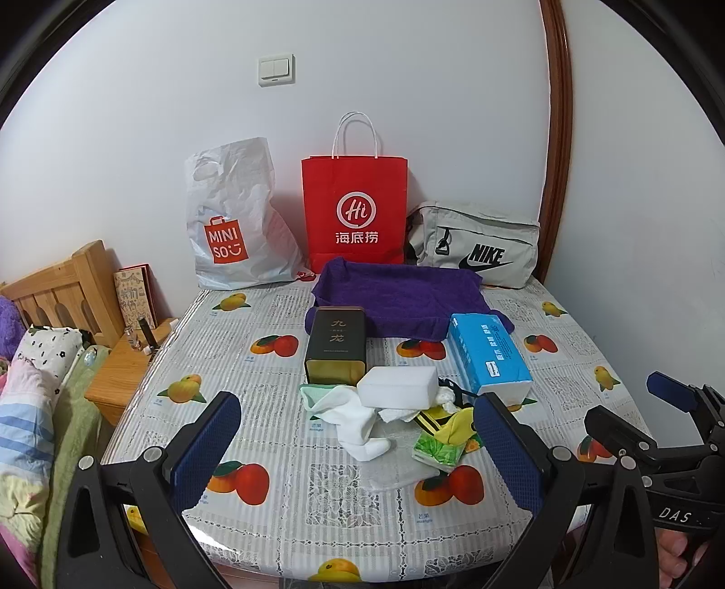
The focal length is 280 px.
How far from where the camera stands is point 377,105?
542 mm

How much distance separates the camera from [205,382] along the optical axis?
38.1 cm

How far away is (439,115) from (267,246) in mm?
544

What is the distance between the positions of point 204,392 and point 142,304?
1.999 feet

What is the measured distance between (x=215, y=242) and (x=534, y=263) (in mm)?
773

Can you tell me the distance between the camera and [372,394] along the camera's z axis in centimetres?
29.6

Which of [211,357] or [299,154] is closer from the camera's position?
[211,357]

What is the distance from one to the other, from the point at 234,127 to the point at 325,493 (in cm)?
77.2

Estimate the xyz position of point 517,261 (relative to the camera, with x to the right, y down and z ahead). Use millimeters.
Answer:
(397, -134, 604)

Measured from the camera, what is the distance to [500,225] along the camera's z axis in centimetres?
59.9

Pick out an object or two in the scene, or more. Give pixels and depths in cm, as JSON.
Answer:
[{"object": "green tissue packet", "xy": [437, 448], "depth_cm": 27.8}, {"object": "dark tin", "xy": [336, 346], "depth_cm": 36.7}, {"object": "white sock", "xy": [357, 423], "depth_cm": 29.9}, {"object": "blue tissue pack", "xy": [490, 354], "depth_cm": 35.9}, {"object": "white sponge block", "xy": [398, 385], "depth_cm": 28.3}, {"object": "purple towel", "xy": [399, 298], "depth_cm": 57.4}]

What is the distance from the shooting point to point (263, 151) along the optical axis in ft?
1.473

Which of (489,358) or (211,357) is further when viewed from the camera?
(211,357)

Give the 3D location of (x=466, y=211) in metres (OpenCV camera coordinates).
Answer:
(0.255, -0.243, 0.589)

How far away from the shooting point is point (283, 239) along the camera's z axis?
58.0 cm

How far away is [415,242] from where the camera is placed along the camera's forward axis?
0.650 m

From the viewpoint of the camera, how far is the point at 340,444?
0.312 m

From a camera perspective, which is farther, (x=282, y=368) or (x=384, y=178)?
(x=384, y=178)
